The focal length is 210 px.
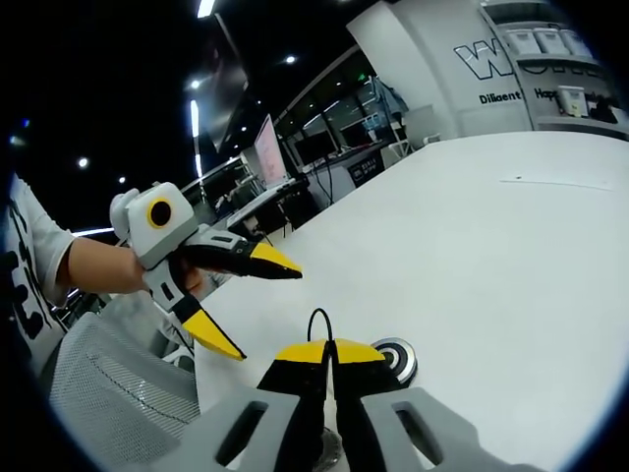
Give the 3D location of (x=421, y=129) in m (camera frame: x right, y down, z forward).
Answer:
(1.055, -1.224, 1.844)

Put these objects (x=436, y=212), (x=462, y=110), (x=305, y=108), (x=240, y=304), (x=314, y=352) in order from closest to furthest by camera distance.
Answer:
(x=314, y=352)
(x=436, y=212)
(x=240, y=304)
(x=462, y=110)
(x=305, y=108)

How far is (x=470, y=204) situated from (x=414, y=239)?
0.402ft

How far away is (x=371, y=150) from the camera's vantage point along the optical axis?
202.7 centimetres

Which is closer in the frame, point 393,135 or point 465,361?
point 465,361

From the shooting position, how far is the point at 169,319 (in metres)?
0.123

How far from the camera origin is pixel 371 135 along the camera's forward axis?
234.3 cm

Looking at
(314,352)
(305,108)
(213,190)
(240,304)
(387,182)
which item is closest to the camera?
(314,352)

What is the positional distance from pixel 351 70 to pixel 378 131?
5.442ft

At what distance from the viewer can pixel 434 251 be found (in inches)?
8.89

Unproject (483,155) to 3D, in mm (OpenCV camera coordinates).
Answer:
(446, -242, 420)

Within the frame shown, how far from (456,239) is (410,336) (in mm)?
143

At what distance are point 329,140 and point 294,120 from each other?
2374 mm

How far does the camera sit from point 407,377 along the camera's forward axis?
0.356 feet

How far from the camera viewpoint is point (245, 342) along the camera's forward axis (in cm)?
23.6

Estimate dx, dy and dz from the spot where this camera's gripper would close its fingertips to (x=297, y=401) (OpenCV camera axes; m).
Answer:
(-0.012, -0.012, -0.075)

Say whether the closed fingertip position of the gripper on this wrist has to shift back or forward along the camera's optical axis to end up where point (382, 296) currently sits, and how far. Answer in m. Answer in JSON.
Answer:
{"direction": "forward", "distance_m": 0.082}

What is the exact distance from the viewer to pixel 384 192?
0.503m

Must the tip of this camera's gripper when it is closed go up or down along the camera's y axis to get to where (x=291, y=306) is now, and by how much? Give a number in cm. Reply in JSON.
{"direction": "down", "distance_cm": 2.4}

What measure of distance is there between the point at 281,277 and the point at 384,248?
0.168 m

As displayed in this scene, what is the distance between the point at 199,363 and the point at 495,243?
42.1 centimetres

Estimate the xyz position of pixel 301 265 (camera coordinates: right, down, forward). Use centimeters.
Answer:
(-3.9, 4.1, 36.2)

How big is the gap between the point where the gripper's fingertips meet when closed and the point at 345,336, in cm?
6.6

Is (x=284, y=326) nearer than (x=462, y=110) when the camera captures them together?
Yes

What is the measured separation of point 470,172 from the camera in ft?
1.204

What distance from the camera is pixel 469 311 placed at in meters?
0.136

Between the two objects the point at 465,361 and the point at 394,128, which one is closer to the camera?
the point at 465,361
